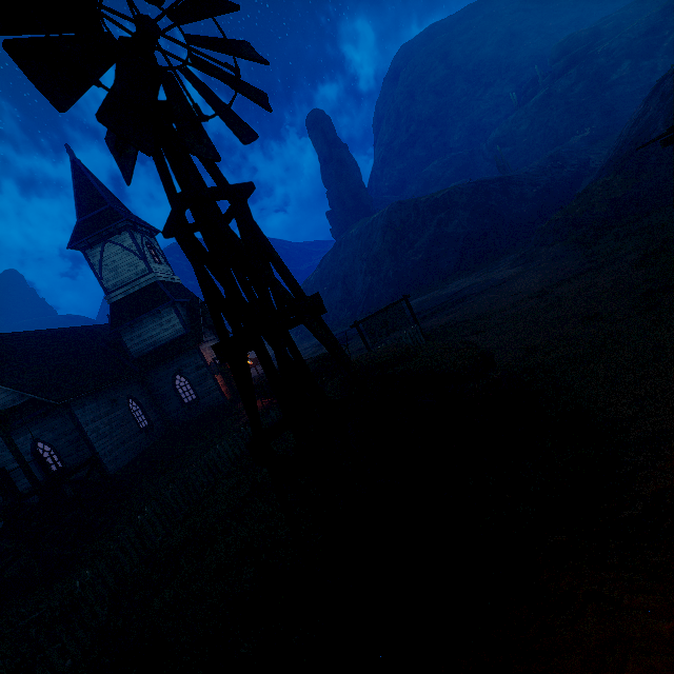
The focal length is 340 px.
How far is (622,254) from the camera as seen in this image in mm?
14109

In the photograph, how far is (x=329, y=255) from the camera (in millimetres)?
69938

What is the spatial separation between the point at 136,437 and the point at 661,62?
7178cm

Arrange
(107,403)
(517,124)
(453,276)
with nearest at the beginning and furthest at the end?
(107,403) < (453,276) < (517,124)

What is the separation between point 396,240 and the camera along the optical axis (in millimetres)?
46469

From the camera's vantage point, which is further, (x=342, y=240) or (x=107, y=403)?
(x=342, y=240)

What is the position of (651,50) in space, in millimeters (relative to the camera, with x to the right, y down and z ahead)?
(41977, -38320, 45000)

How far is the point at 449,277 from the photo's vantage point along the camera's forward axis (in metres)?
37.1

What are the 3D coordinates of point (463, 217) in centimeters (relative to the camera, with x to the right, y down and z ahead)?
(1473, -1388, 3912)

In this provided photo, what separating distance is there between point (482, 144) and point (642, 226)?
68406mm

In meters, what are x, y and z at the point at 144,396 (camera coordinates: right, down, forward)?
(-11.63, 3.60, 20.39)

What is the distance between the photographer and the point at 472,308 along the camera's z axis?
18062 mm

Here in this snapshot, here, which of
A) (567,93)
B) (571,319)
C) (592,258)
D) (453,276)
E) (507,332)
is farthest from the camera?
(567,93)

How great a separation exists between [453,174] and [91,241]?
3002 inches

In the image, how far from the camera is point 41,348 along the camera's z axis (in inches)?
747

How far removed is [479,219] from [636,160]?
53.3 feet

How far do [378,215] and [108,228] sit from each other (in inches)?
1705

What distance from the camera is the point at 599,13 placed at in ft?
256

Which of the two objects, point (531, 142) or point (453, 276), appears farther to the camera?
point (531, 142)

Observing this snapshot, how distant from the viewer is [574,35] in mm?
56312

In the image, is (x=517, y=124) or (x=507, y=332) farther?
(x=517, y=124)

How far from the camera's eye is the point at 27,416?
47.7 ft

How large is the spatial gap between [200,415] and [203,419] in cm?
42
